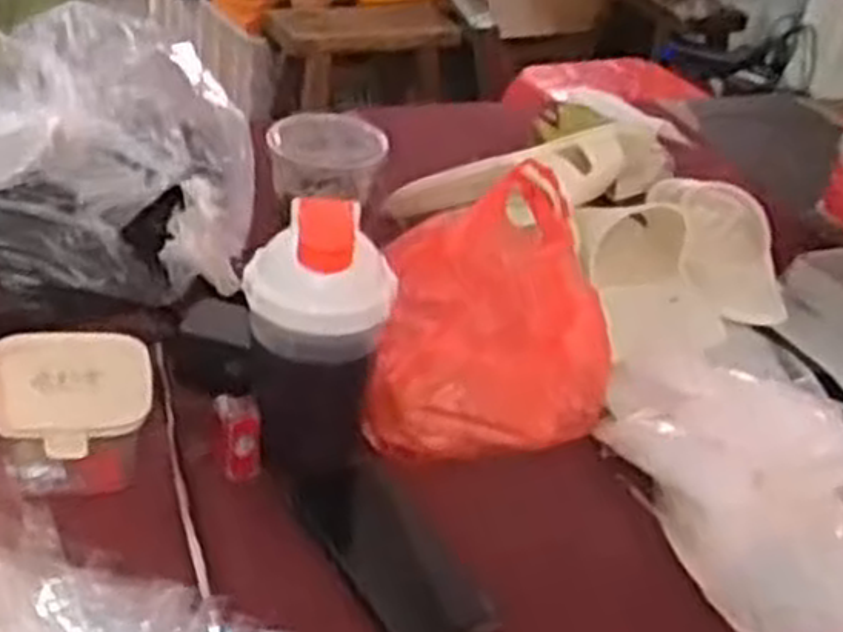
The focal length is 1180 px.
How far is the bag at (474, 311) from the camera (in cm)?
92.2
